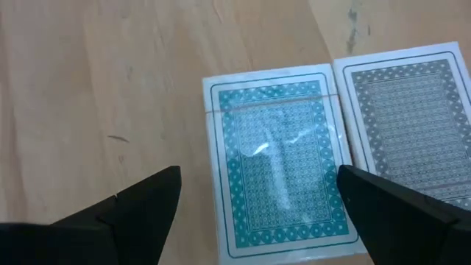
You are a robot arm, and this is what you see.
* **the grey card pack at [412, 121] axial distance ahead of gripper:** 0.014 meters
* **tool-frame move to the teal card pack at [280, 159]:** Right 0.010 meters, up 0.005 meters and forward 0.005 meters
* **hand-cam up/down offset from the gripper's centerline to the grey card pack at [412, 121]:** Up 0.021 meters
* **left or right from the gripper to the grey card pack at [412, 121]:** Right
